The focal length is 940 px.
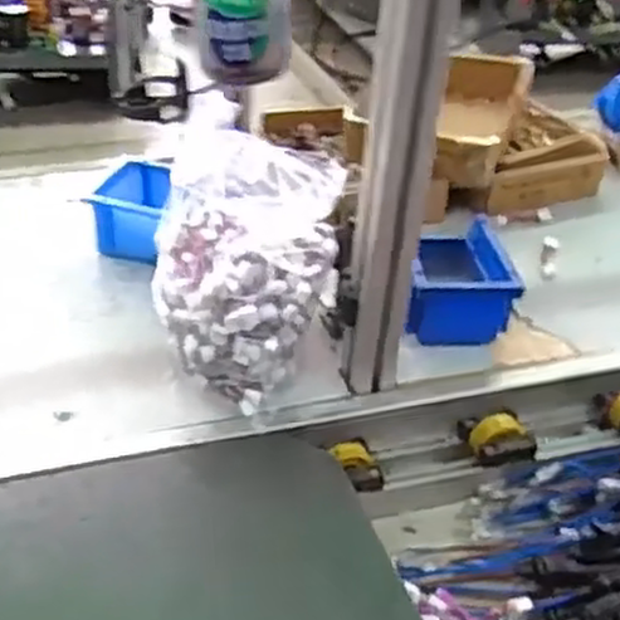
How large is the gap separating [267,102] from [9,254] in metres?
0.466

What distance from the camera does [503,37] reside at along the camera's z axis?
1.483 m

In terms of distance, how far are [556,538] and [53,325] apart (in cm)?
49.4

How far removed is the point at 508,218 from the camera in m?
1.127

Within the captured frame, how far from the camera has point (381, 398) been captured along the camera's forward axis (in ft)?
2.761

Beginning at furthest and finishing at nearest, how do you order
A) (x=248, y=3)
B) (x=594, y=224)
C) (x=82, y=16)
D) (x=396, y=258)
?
1. (x=82, y=16)
2. (x=594, y=224)
3. (x=396, y=258)
4. (x=248, y=3)

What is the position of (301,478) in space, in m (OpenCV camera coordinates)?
(-0.008, 0.133, 0.738)

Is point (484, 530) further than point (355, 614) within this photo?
Yes

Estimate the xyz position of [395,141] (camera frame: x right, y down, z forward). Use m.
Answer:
(0.063, -0.125, 0.704)

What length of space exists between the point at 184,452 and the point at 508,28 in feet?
3.209

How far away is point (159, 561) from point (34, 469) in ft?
0.502

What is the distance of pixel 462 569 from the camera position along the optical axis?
2.570ft

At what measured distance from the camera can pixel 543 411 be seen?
0.909 meters

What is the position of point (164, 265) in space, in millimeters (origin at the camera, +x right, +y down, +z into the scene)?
(-130, -39, 823)

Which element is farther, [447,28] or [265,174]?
[265,174]

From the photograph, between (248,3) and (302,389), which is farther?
(302,389)

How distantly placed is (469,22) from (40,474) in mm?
1162

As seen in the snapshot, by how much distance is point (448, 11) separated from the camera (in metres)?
0.656

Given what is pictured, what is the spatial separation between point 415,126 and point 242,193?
0.623 ft

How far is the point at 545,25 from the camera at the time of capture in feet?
4.691

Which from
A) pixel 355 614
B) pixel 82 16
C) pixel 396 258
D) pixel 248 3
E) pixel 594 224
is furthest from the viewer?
pixel 82 16

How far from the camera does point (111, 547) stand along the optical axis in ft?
2.160

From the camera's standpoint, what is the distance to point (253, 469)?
74.9 cm
